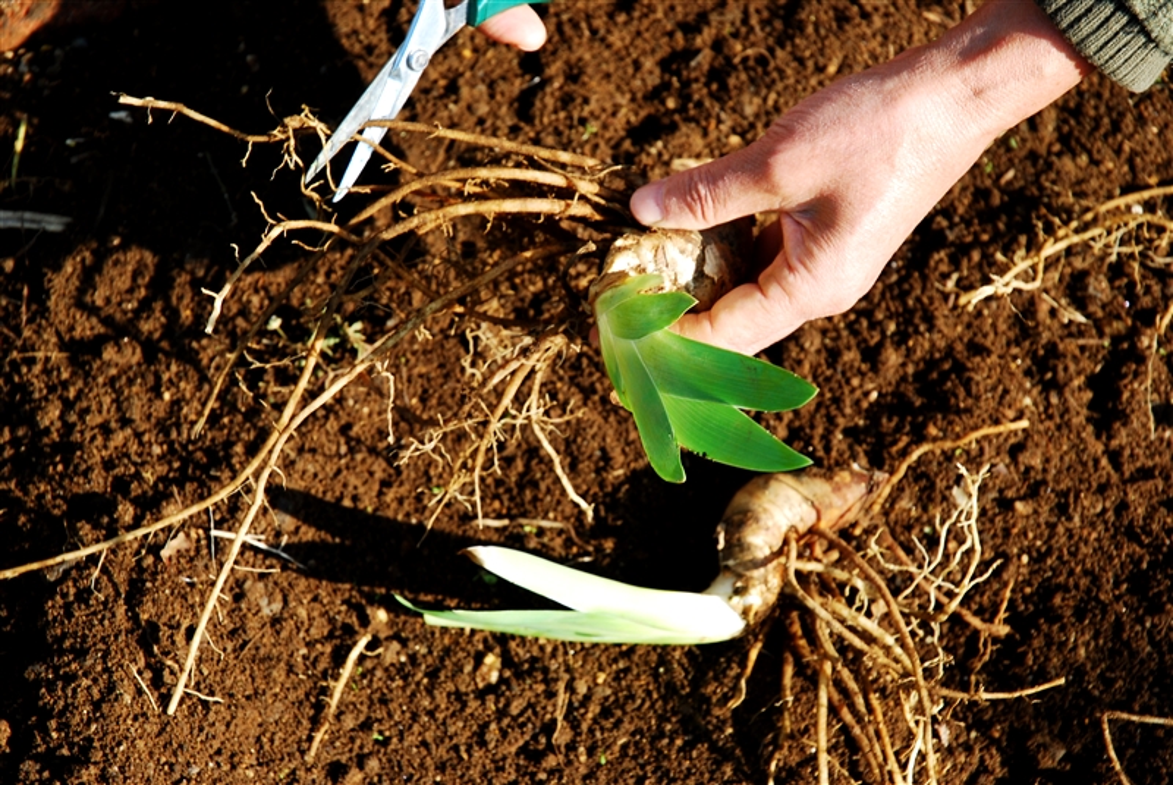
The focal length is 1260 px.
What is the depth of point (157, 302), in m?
0.58
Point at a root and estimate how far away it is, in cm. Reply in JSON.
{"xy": [336, 696], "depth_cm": 54.3}
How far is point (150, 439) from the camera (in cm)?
56.7
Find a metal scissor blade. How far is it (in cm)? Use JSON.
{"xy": [354, 121], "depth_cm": 49.8}
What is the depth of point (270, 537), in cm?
56.2
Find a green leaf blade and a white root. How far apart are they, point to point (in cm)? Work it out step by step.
Green leaf blade: pixel (722, 374), depth ≈ 44.4 cm
White root: pixel (771, 527), depth ≈ 54.3 cm
Gap in the image plane ≈ 7.2 cm
Depth gap = 54.3 − 44.4 = 9.9 cm
Total distance = √(gap in the image plane² + depth gap²) = √(7.2² + 9.9²) = 12.2 cm
